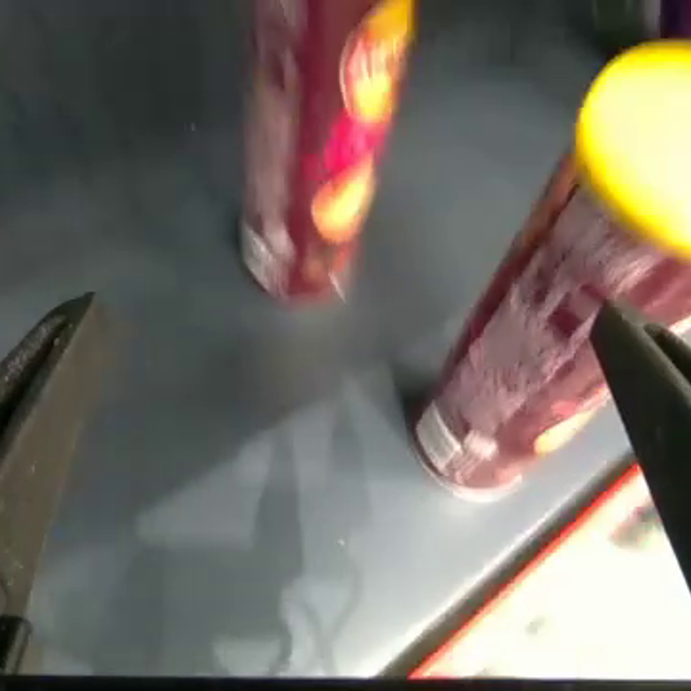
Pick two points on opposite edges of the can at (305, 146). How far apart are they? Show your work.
Real span ~ 6.5 cm
Edge pixels: (247, 143), (381, 152)
Span in the image = sqrt((381 - 247)**2 + (152 - 143)**2) = 134 px
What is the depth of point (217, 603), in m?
0.292
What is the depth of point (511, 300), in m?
0.216
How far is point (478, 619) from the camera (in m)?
0.301
